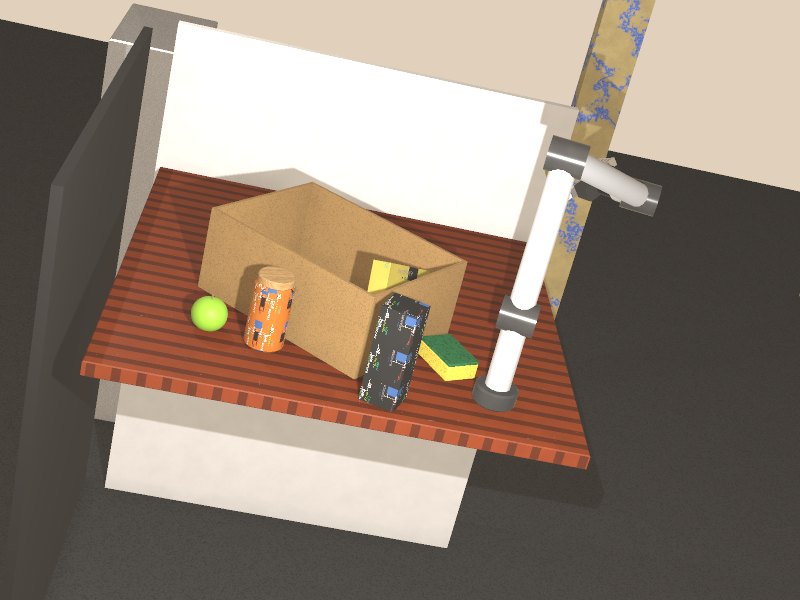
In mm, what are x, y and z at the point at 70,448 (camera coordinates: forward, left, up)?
(2991, 738, -332)

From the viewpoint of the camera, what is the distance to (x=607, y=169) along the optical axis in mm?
2416

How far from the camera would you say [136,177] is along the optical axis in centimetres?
343.5

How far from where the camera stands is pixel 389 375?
2.325 m

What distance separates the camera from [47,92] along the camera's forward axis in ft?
19.490

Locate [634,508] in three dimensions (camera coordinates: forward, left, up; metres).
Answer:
(3.988, -0.700, -0.622)

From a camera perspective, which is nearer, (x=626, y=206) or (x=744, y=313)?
(x=626, y=206)

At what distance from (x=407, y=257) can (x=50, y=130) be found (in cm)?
330.9

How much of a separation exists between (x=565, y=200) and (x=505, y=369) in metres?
0.327

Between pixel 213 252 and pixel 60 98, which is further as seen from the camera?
pixel 60 98

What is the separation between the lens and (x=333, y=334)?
2.427 metres

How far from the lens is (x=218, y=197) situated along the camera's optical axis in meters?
3.015

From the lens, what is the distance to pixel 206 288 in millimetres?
2594

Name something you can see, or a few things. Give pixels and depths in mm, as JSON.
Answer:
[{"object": "box", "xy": [394, 352], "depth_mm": 2306}, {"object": "jar", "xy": [270, 309], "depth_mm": 2389}]

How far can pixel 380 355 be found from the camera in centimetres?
231.8

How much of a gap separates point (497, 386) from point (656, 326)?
9.474ft

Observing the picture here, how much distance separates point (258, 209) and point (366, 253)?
24.0cm
